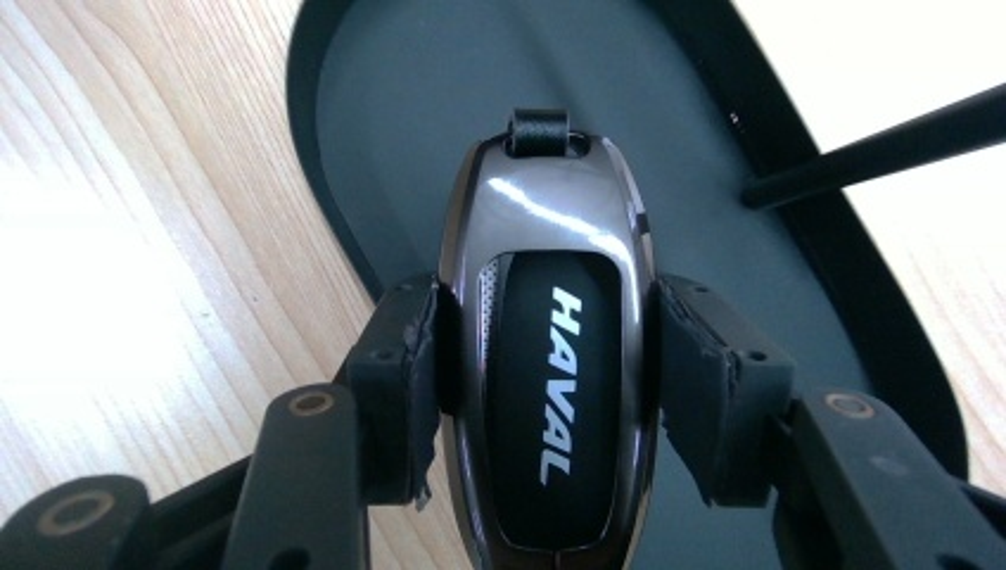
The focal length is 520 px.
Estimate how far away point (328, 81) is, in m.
0.192
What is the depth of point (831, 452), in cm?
5.7
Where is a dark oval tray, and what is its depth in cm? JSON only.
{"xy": [414, 72], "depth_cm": 19.4}
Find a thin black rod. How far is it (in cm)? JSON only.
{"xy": [962, 127], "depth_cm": 11.0}
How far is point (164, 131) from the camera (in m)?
0.188
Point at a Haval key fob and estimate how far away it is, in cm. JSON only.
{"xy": [546, 257], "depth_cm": 8.8}
